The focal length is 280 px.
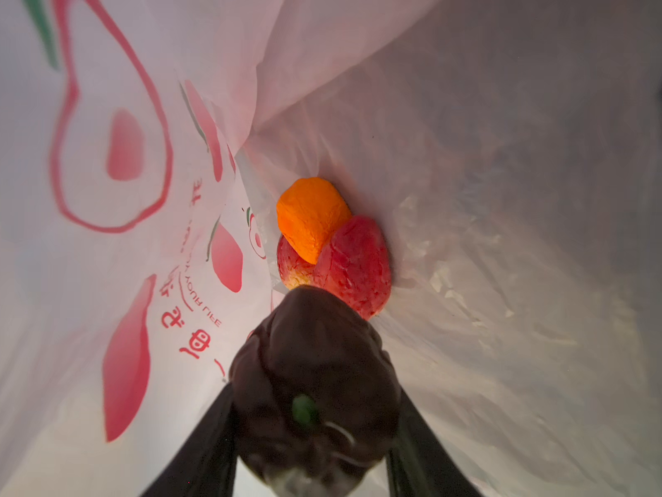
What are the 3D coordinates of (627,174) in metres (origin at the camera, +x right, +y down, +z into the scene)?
(0.080, -0.019, 0.082)

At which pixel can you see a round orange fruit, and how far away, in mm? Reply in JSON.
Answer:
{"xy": [310, 217], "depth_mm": 178}

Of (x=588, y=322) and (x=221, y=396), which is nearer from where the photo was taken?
(x=221, y=396)

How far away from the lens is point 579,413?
124 millimetres

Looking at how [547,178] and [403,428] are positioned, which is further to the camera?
[547,178]

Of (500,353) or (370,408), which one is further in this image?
(500,353)

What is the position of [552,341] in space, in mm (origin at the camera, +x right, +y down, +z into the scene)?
(88, 34, 120)

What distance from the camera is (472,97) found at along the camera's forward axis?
0.103m

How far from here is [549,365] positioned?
0.412ft

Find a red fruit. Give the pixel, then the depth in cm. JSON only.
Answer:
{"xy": [356, 267], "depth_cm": 16.4}

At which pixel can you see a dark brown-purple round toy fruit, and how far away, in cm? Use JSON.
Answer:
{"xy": [313, 357], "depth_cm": 7.8}

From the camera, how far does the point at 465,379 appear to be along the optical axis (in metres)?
0.172

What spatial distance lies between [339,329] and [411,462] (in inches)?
1.34

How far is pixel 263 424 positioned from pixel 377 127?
0.131m

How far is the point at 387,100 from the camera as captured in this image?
0.133 meters

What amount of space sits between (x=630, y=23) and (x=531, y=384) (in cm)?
12.9

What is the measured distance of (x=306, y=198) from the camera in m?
0.180

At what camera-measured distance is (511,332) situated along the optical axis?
0.134m

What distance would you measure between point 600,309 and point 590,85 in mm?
67

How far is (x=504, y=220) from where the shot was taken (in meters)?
0.114
